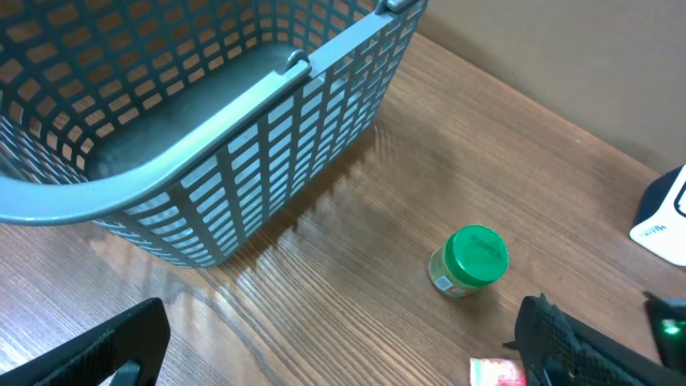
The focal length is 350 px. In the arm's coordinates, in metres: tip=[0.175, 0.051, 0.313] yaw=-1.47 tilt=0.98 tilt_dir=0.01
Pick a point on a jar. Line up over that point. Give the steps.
Jar: pixel (470, 262)
Going straight down, the gripper lands at: (303, 370)
Gap right in the picture ≈ 0.169 m
Gap up in the picture ≈ 0.103 m
Picture right, in the arm's axes = (cos(yaw), sin(yaw)) = (cos(-1.47), sin(-1.47)) = (0.101, -0.995)
Picture up, in the arm's axes = (-sin(yaw), cos(yaw)) = (0.995, 0.101)
Move = gap right × picture right + gap up × picture up = 0.169 × (0.101, -0.995) + 0.103 × (0.995, 0.101) = (0.120, -0.158) m
New position = tip + move = (0.175, 0.051) + (0.120, -0.158) = (0.295, -0.107) m
Distance to move = √(0.120² + (-0.158)²) = 0.198 m
Lined up already (within 0.02 m)? 0.198 ≥ 0.02, so no
